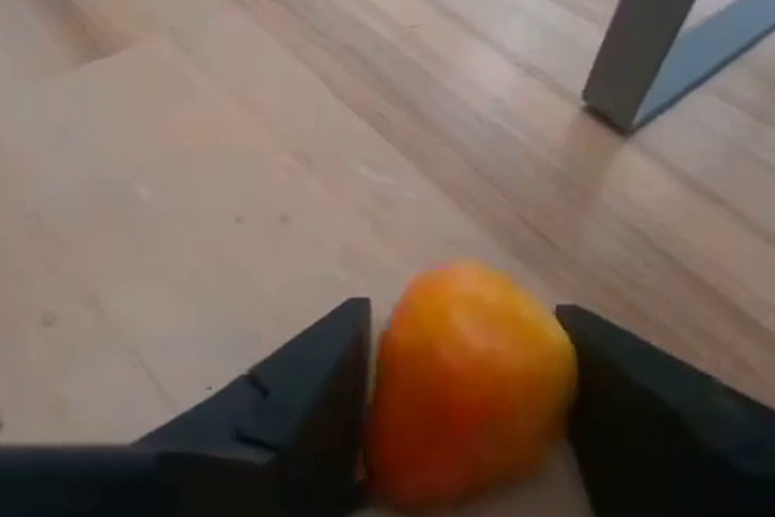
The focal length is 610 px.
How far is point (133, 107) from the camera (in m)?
0.145
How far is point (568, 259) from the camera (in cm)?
12.9
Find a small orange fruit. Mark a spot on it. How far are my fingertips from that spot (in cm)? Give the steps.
Where the fingertips would meet: at (476, 325), depth ~ 10.9 cm
Small orange fruit: at (467, 377), depth ~ 8.4 cm
Ahead = object depth - fingertip depth = 8.4 - 10.9 = -2.5 cm
Right of the fingertips ~ -0.4 cm
Down from the fingertips ~ 0.3 cm
Distance = sqrt(ahead**2 + right**2 + down**2) = sqrt((-2.5)**2 + (-0.4)**2 + 0.3**2) = 2.5 cm
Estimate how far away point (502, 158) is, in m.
0.146
